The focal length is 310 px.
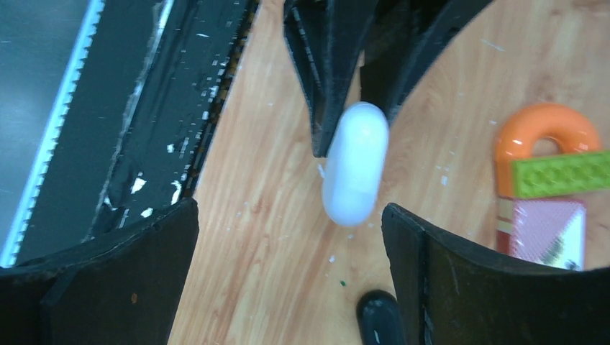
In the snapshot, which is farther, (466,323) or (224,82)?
(224,82)

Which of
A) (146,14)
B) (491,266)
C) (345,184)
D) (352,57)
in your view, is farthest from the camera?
(146,14)

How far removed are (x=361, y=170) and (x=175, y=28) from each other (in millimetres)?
224

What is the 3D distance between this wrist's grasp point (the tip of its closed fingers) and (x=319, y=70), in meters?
0.069

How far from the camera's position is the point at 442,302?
0.084 metres

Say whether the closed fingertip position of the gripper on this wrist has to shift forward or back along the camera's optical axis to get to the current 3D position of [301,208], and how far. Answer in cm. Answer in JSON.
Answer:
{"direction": "forward", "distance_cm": 12.9}

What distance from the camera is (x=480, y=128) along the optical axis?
281 mm

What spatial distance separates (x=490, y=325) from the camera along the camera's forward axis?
2.47 inches

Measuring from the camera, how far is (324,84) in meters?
0.148

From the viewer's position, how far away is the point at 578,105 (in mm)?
283

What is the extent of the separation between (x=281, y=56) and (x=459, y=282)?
246mm

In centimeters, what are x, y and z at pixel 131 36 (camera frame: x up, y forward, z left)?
(11.8, 26.8, 15.0)

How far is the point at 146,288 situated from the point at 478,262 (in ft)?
0.320

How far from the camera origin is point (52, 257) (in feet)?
0.269

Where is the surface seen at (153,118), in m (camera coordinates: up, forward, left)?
(0.047, 0.273, 0.132)

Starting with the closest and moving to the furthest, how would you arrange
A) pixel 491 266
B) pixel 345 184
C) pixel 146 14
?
1. pixel 491 266
2. pixel 345 184
3. pixel 146 14

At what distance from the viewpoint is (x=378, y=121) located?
15.1 cm

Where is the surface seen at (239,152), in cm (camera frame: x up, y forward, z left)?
(1.7, 27.6, 5.5)

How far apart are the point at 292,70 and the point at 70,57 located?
19.5 cm

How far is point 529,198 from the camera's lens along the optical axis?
262mm

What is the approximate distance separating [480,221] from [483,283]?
0.834ft

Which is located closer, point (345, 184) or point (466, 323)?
point (466, 323)

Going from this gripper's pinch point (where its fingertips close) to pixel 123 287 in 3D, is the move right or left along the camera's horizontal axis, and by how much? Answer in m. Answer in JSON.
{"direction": "left", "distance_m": 0.045}

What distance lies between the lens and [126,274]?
89 millimetres

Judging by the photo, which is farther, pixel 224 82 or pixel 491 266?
pixel 224 82

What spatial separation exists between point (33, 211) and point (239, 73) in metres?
0.220

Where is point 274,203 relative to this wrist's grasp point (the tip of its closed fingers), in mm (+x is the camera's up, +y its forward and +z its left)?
(-12, 129, 19)
